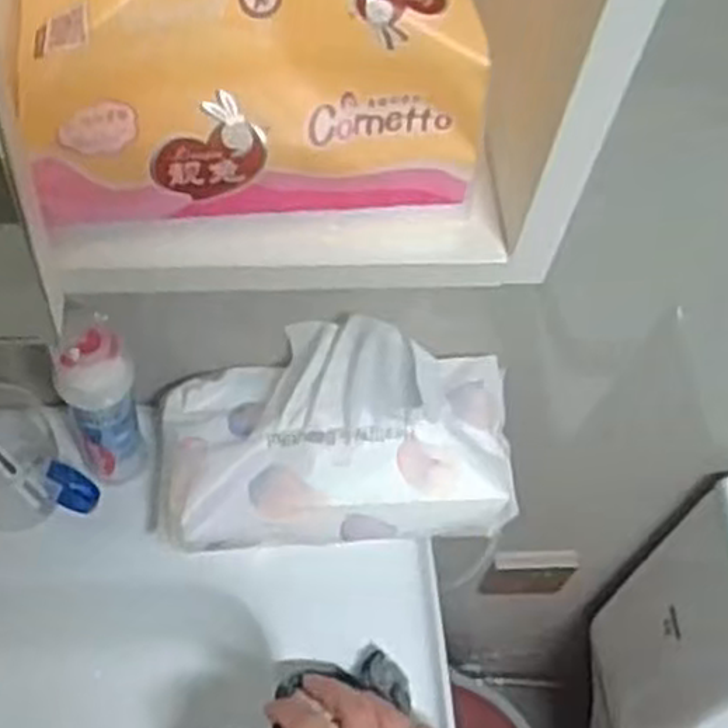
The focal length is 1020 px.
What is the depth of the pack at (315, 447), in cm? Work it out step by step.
Opposite edges: (160, 438), (505, 422)
True size ≈ 21.2 cm
Apparent size = √((505 − 160)² + (438 − 422)²) = 345 px
Depth = focal length × true size ÷ apparent size = 1020 × 21.2 ÷ 345 = 62.7 cm
